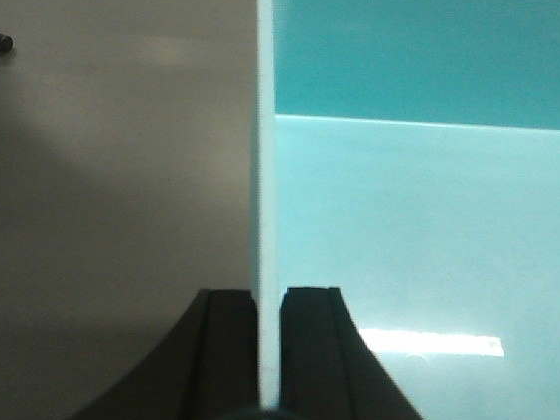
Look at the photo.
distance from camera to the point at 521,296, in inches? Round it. approximately 9 inches
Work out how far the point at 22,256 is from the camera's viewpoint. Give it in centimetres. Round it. approximately 133 centimetres
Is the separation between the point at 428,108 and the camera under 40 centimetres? yes
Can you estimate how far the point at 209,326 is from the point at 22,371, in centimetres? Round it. approximately 129 centimetres
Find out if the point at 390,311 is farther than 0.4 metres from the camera no
